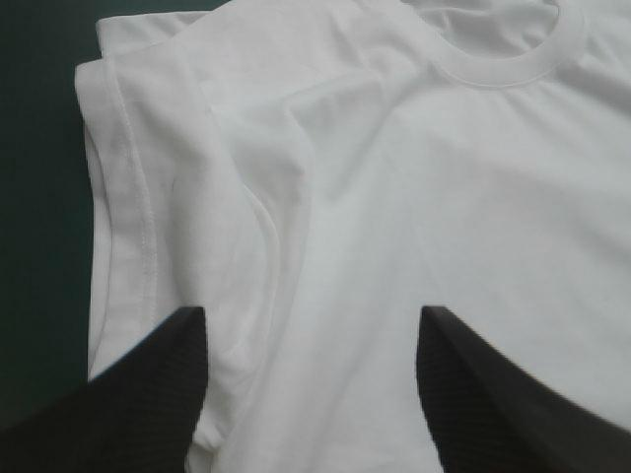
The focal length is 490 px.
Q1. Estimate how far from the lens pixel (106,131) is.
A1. 27 centimetres

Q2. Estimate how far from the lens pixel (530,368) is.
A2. 28 centimetres

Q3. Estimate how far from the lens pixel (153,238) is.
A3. 25 centimetres

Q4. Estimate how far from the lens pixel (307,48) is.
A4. 32 centimetres

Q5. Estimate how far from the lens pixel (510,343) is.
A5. 29 centimetres

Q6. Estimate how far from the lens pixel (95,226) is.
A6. 25 centimetres

